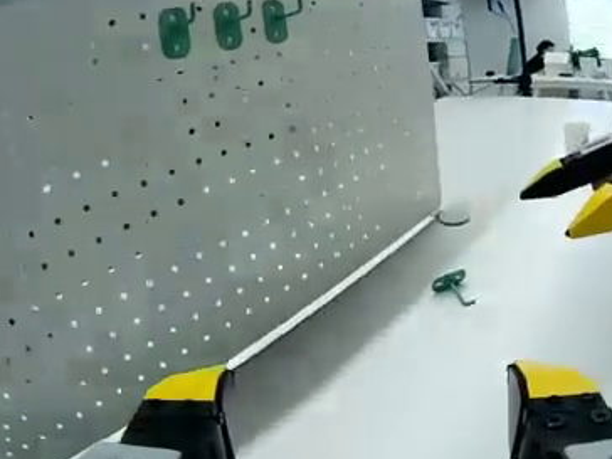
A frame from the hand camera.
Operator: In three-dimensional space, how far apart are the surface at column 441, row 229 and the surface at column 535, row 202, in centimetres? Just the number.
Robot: 18.6
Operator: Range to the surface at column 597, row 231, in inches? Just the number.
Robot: 6.7
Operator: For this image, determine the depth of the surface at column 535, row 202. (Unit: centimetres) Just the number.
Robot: 51.2
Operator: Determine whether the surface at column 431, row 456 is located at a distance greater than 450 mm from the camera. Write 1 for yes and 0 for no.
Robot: 0
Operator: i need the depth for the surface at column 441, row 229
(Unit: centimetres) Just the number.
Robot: 51.5
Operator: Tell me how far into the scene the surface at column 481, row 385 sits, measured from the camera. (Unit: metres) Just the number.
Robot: 0.255
